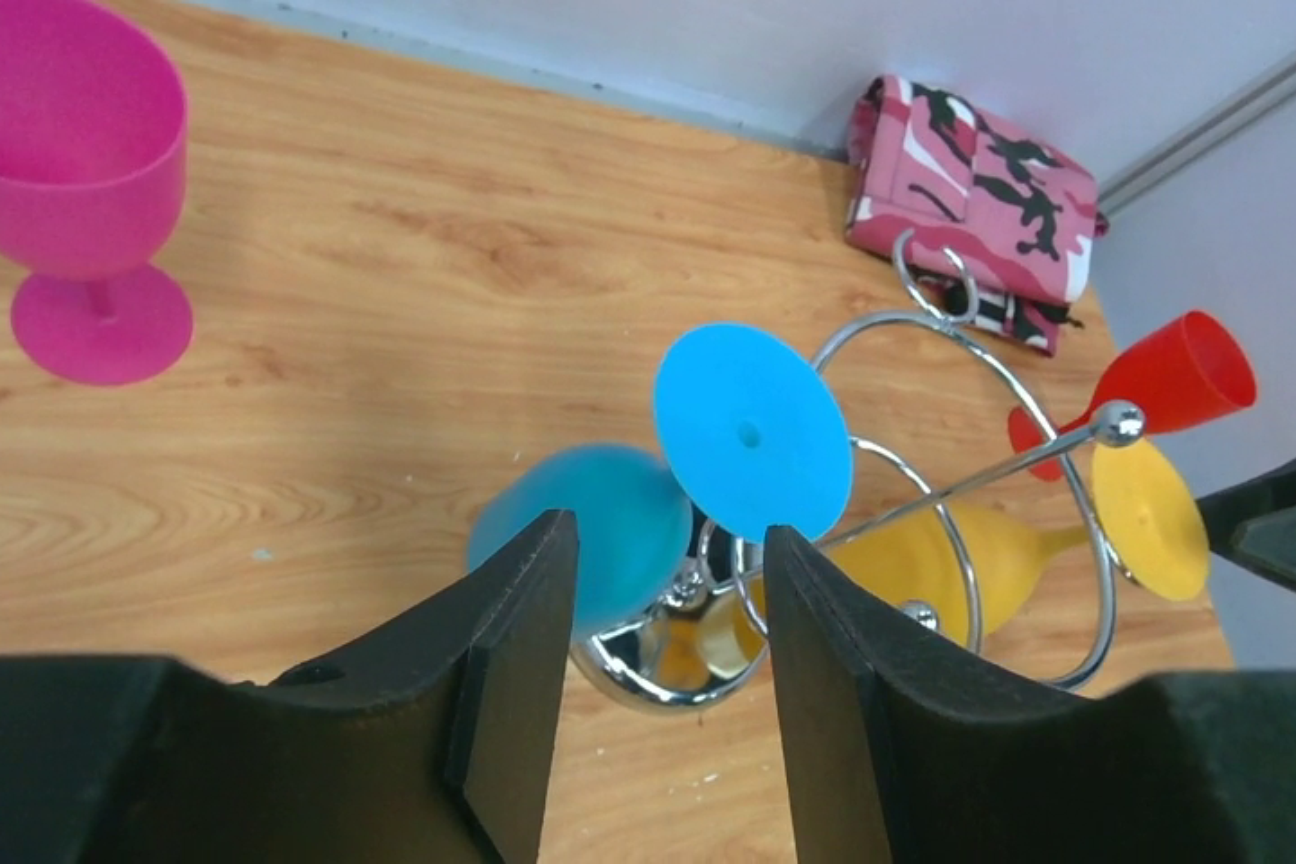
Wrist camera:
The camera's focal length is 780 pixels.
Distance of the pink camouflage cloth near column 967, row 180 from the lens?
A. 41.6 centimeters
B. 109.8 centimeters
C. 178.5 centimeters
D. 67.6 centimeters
D. 67.6 centimeters
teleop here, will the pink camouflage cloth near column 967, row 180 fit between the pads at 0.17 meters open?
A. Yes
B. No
B. No
